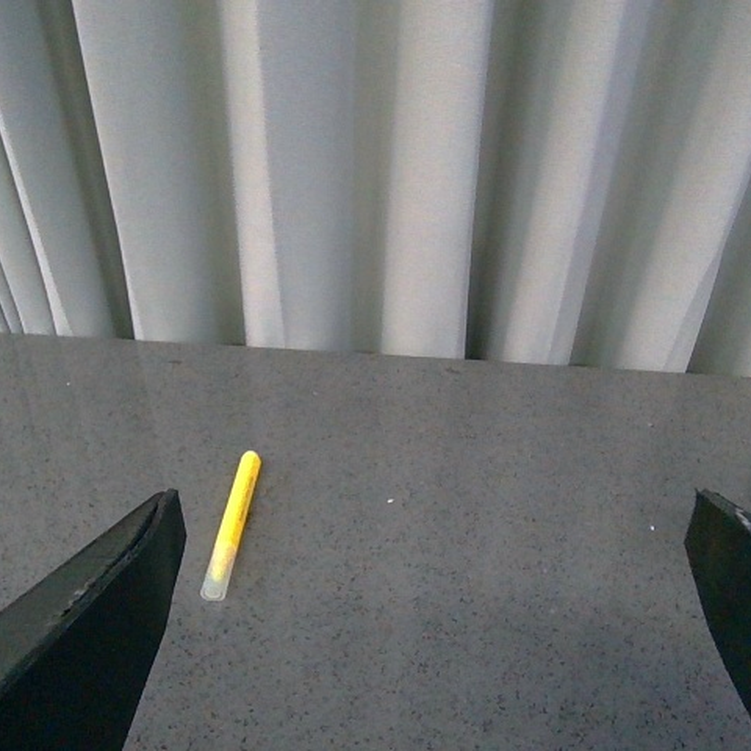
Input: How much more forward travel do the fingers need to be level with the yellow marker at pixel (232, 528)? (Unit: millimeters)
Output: It's 243 mm.
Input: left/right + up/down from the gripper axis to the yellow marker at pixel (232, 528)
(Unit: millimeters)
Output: The gripper should go 104 mm to the left and 229 mm down.
